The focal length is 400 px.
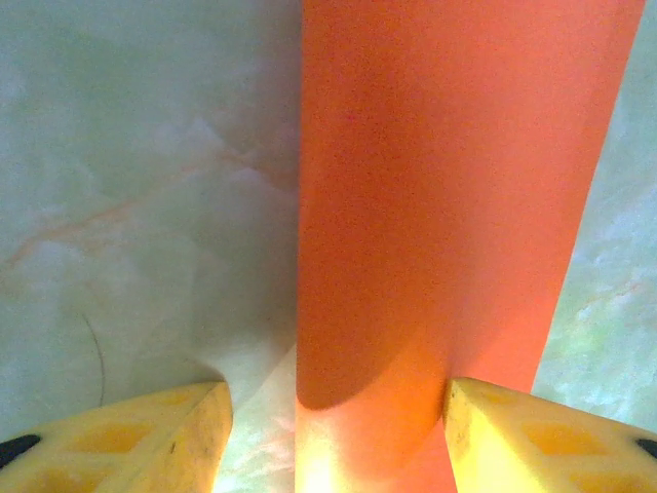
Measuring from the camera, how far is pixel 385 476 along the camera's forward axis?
0.11 m

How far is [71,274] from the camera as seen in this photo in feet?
0.23

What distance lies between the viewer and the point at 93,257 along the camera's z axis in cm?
7.0

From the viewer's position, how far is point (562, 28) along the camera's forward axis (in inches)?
3.48

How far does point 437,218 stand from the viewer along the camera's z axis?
0.299 ft

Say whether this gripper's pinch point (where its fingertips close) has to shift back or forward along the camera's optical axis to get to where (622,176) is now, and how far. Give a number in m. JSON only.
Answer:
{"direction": "forward", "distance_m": 0.023}

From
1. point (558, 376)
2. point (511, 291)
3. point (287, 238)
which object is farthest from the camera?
point (558, 376)

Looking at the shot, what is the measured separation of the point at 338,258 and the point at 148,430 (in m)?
0.05

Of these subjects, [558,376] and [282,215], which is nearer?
[282,215]

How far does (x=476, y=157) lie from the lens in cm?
9.0

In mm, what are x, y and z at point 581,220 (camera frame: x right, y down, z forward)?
(75, -8, 118)

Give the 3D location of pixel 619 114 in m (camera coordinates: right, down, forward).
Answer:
(0.079, -0.036, 0.108)

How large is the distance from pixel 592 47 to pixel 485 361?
0.09 meters

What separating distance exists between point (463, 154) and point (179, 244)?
2.46 inches

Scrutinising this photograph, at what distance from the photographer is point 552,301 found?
125 millimetres

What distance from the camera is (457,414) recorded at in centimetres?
8.5

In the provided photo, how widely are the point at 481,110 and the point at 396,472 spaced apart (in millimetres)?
99

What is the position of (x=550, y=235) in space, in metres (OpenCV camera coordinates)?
(0.062, -0.003, 0.112)

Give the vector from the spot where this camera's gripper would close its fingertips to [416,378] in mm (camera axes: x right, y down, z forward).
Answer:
(22, 4, 9)

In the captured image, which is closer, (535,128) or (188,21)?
(188,21)

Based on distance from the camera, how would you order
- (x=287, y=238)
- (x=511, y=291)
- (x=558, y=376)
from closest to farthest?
(x=287, y=238), (x=511, y=291), (x=558, y=376)

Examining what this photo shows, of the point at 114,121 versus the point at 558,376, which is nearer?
the point at 114,121

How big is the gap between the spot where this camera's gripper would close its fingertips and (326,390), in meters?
0.007

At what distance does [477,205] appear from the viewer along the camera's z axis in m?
0.10

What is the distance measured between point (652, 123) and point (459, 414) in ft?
0.33

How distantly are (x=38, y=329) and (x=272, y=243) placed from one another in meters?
0.04

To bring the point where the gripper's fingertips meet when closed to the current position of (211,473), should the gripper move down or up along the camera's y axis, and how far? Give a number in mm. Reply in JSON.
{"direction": "down", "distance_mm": 19}
